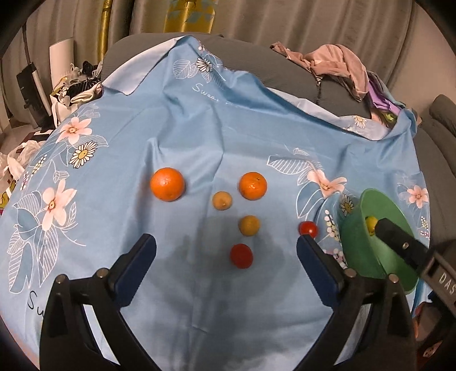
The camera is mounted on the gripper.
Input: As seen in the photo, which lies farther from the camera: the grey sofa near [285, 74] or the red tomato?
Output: The grey sofa.
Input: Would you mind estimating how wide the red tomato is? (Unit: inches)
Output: 1.1 inches.
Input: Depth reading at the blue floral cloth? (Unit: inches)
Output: 11.4 inches.
